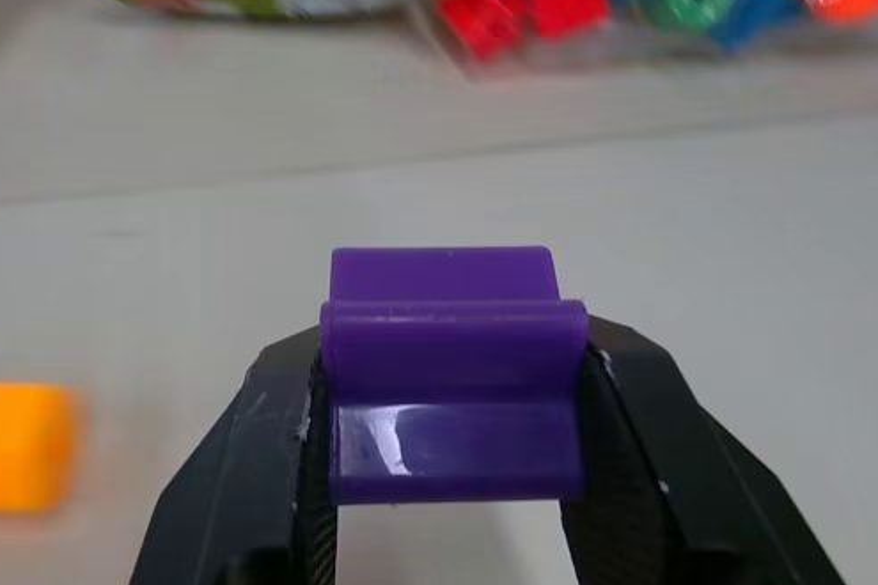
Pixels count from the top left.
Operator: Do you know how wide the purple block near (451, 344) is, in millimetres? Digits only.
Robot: 29
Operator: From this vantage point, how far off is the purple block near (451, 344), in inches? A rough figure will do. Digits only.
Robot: 3
